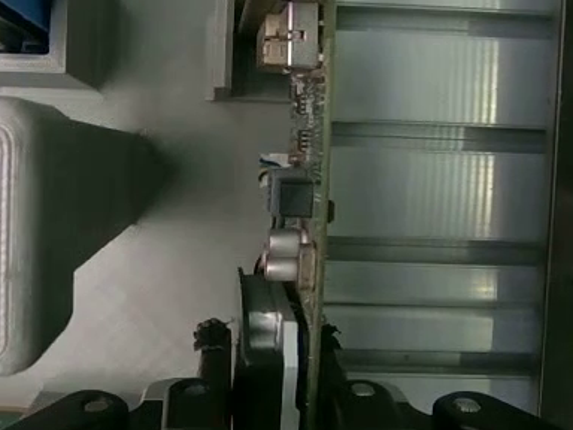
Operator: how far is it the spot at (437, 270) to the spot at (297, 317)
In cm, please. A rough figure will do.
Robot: approx. 9 centimeters
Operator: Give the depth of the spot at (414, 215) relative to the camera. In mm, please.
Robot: approx. 209 millimeters
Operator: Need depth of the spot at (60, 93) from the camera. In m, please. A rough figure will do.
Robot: approx. 0.19 meters
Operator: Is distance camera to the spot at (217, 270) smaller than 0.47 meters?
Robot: yes
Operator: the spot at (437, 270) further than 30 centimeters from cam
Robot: no
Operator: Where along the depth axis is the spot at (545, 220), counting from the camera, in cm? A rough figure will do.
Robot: approx. 20 centimeters
